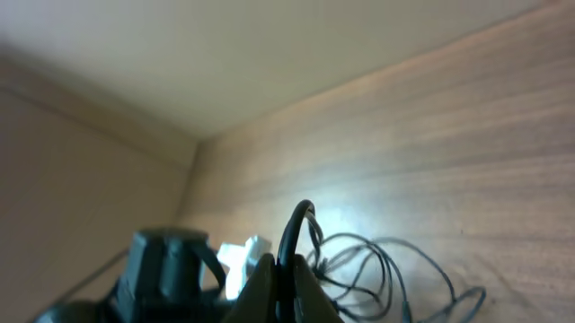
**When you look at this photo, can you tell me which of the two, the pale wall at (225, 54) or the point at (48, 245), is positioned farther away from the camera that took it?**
point at (48, 245)

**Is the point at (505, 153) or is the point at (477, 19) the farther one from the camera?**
point at (477, 19)

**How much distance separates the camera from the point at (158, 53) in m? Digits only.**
0.636

